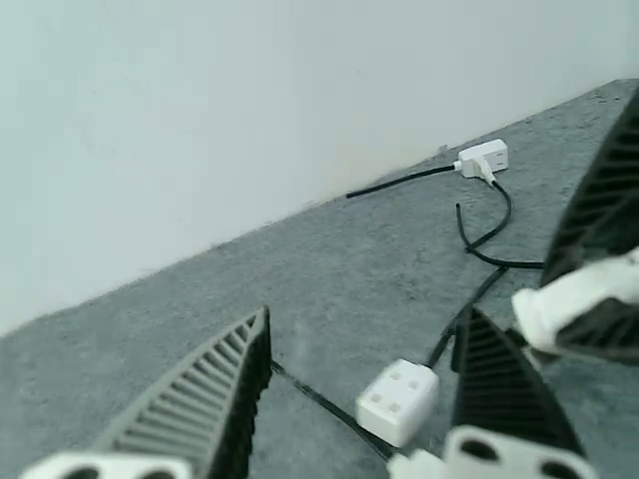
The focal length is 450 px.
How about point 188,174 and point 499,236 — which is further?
point 188,174

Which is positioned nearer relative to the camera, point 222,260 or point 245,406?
point 245,406

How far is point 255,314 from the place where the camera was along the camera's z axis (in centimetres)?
11.9

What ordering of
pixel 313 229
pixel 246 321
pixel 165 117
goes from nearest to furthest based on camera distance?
pixel 246 321 → pixel 165 117 → pixel 313 229

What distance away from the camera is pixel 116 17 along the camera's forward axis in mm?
386

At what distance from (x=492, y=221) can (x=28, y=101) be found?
0.422 meters

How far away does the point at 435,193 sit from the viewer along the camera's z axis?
493 mm

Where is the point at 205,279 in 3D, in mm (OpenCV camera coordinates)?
(-112, 40, 448)

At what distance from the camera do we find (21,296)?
0.432m

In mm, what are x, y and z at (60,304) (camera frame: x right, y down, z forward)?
(-256, 65, 450)

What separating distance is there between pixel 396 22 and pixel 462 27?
0.319ft

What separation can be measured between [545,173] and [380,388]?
33.4cm

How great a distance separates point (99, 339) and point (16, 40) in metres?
0.258

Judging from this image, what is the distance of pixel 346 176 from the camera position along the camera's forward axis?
54.6cm

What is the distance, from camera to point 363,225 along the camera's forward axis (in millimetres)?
469

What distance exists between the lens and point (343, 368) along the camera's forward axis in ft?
1.025

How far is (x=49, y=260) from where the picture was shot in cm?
43.2

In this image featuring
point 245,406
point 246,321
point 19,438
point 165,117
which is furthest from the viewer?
point 165,117

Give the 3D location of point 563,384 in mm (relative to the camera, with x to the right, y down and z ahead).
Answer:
(144, 85, 265)

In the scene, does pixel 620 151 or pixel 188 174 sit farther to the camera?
pixel 188 174

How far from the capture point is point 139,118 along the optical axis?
42.2 centimetres

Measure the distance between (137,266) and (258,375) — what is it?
40.3cm

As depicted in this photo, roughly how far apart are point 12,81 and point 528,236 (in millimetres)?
452
